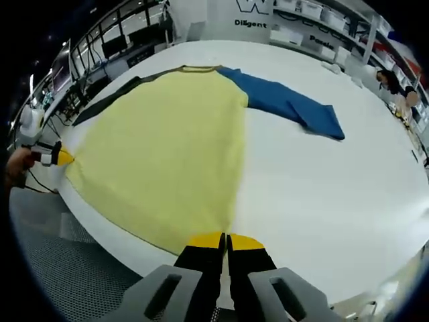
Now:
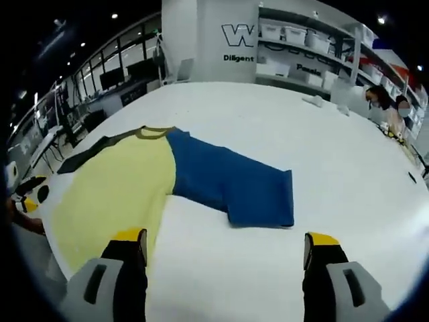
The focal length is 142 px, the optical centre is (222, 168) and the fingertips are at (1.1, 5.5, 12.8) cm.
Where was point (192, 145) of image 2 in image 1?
[247, 78]
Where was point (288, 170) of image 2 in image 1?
[329, 105]
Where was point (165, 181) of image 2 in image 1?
[237, 98]
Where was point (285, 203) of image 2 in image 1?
[335, 124]
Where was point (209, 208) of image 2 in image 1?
[284, 119]
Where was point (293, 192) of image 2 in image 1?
[337, 118]
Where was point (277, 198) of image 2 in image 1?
[329, 120]
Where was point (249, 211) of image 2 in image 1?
[315, 123]
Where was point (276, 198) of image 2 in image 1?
[328, 120]
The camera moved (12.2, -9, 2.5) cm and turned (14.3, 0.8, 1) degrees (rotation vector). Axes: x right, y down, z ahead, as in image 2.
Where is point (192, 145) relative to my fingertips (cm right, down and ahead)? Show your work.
In image 1: (247, 78)
Lens distortion: too large to triangulate
Depth by eye: about 31.1 cm
Right of the camera: about -6.8 cm
Down from the camera: about -5.2 cm
Offset = (right, down, depth) - fingertips = (-6.8, -5.2, 31.1) - (1.1, 5.5, 12.8) = (-7.9, -10.7, 18.3) cm
Between the fingers? no
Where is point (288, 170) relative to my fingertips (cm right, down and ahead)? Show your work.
In image 1: (329, 105)
Lens distortion: too large to triangulate
Depth by eye: about 24.1 cm
Right of the camera: about 12.2 cm
Down from the camera: about 0.5 cm
Offset = (right, down, depth) - fingertips = (12.2, 0.5, 24.1) - (1.1, 5.5, 12.8) = (11.1, -5.0, 11.3) cm
Between the fingers? no
